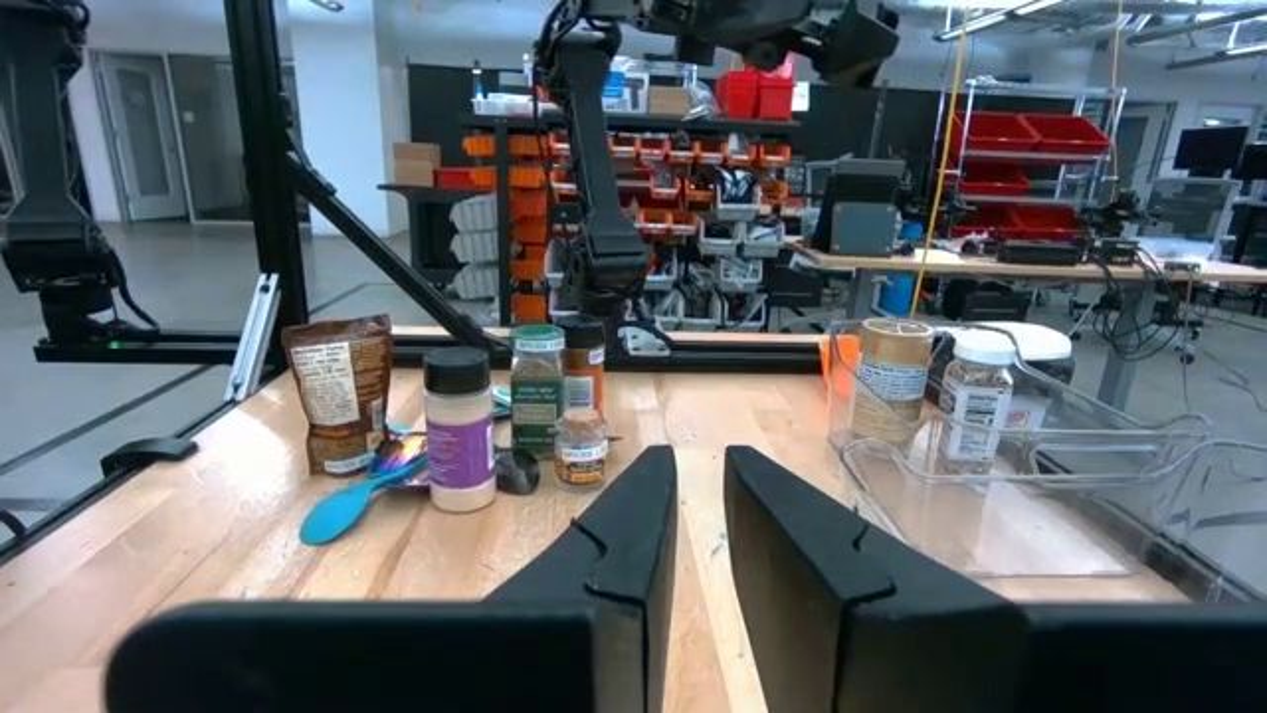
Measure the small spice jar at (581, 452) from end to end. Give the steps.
Physical size ≈ 5.7 cm
Edge pixels: (581, 408), (581, 486)
Apparent size = 486 − 408 = 78 px
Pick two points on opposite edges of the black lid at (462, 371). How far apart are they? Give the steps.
Physical size ≈ 4.1 cm
Edge pixels: (424, 371), (487, 371)
Apparent size = 487 − 424 = 63 px
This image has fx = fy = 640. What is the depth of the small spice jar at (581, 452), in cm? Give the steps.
Distance from the camera = focal length × physical size / apparent size = 640 × 5.7 / 78 = 46.8 cm
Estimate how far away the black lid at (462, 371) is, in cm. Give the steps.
Distance from the camera = focal length × physical size / apparent size = 640 × 4.1 / 63 = 41.7 cm
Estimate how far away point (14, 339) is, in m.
3.292
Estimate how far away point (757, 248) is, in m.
2.262
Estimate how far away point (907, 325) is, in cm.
53.7
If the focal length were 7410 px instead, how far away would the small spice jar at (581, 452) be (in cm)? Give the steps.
Distance from the camera = focal length × physical size / apparent size = 7410 × 5.7 / 78 = 541.5 cm
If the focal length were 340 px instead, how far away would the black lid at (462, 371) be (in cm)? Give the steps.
Distance from the camera = focal length × physical size / apparent size = 340 × 4.1 / 63 = 22.1 cm
